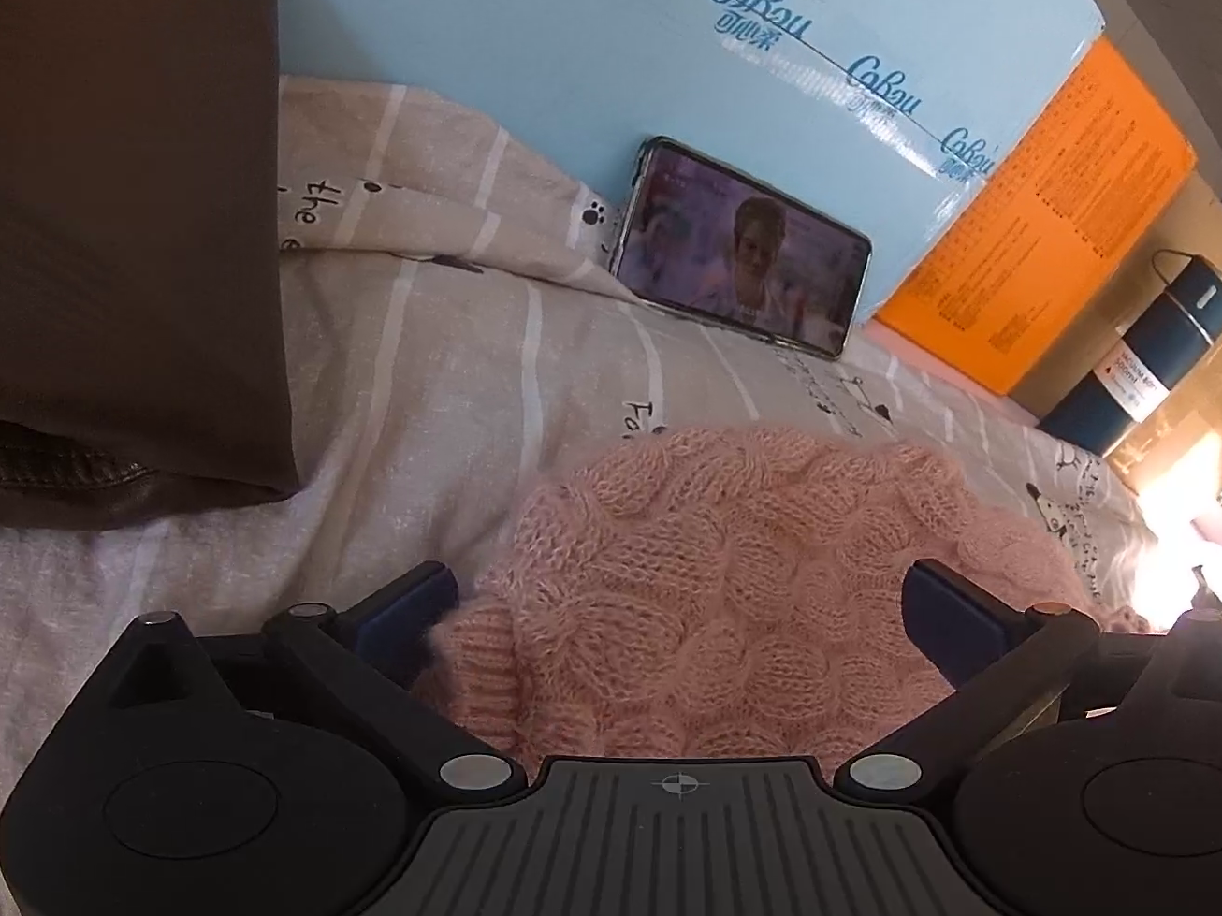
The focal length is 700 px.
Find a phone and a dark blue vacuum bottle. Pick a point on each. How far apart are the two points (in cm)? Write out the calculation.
Phone: pixel (714, 245), depth ≈ 31.2 cm
Dark blue vacuum bottle: pixel (1197, 305), depth ≈ 42.9 cm
Difference in the image plane ≈ 38.2 cm
Depth difference = 42.9 − 31.2 = 11.7 cm
Distance = √(difference in the image plane² + depth difference²) = √(38.2² + 11.7²) = 40.0 cm
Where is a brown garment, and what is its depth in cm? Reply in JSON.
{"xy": [157, 195], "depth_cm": 10.5}
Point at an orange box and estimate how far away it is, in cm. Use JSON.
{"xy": [1103, 157], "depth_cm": 42.2}
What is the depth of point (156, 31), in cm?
11.5
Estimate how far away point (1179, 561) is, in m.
0.454
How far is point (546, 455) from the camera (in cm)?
18.1
